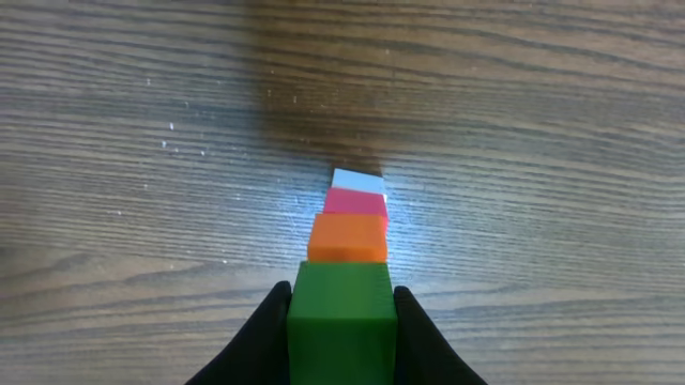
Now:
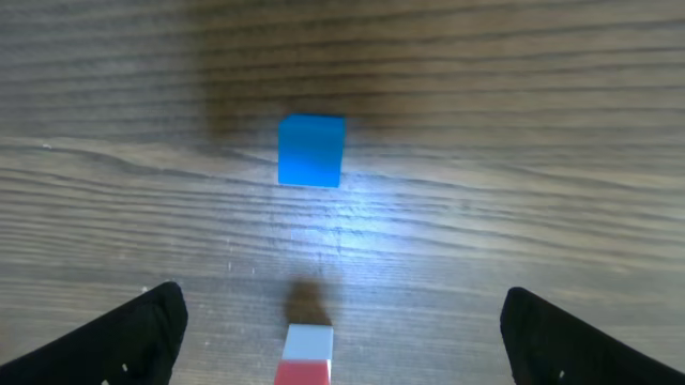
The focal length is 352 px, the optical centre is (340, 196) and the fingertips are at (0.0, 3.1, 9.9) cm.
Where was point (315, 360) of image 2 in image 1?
[369, 192]
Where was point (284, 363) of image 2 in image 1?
[335, 189]
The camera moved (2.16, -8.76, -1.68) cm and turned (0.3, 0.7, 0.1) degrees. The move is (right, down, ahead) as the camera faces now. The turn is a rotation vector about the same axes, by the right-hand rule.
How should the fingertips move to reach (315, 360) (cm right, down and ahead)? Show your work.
In image 1: (369, 192)
Lens distortion: small
Without the rotation = (369, 192) rotated by (-0.3, -0.7, -0.1) degrees = (365, 194)
Disparity in y = 194 - 360 = -166 px
Pixels from centre = 194 - 196 = -2 px
Depth = (focal length * move down - pixels from centre * move ahead) / disparity = (352 * (-8.76) - (-2) * (-1.68)) / (-166) = (-3083.52 - 3.36) / (-166) = -3086.88 / (-166) = 18.6 cm
Right of the camera: about -1.4 cm
Down from the camera: about 8.8 cm
Offset = (right, down, depth) - fingertips = (-1.4, 8.8, 18.6) - (0.0, 3.1, 9.9) = (-1.4, 5.7, 8.7) cm
Would closing now pinch that exact spot? no
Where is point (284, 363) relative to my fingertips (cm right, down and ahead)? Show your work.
In image 1: (335, 189)
Lens distortion: small
Without the rotation = (335, 189) rotated by (-0.3, -0.7, -0.1) degrees = (331, 191)
Disparity in y = 191 - 363 = -172 px
Pixels from centre = 191 - 196 = -5 px
Depth = (focal length * move down - pixels from centre * move ahead) / disparity = (352 * (-8.76) - (-5) * (-1.68)) / (-172) = (-3083.52 - 8.4) / (-172) = -3091.92 / (-172) = 18.0 cm
Right of the camera = (x - centre x) * depth / focal length = (284 - 340) * 18.0 / 352 = -2.9 cm
Down from the camera = (y - centre y) * depth / focal length = (363 - 196) * 18.0 / 352 = 8.5 cm
Offset = (right, down, depth) - fingertips = (-2.9, 8.5, 18.0) - (0.0, 3.1, 9.9) = (-2.9, 5.4, 8.1) cm
Would closing now pinch that exact spot? no
